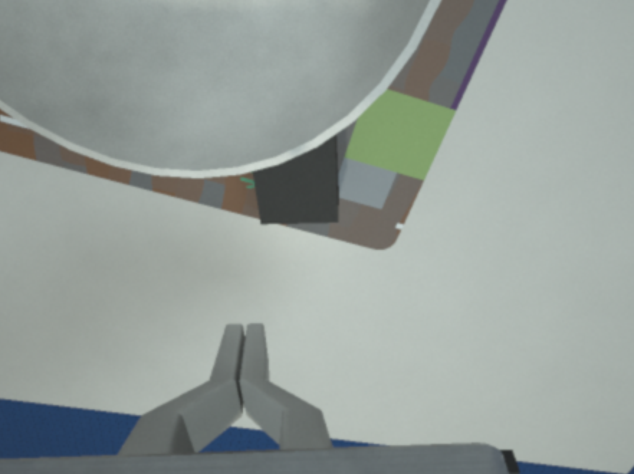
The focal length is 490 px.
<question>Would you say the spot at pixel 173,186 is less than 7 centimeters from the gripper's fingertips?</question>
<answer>no</answer>
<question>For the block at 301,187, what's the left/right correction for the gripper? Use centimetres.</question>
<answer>right: 1.4 centimeters</answer>
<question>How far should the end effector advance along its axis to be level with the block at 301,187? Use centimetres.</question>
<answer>9.7 centimeters</answer>
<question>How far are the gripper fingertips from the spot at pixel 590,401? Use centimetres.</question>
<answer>31.1 centimeters</answer>
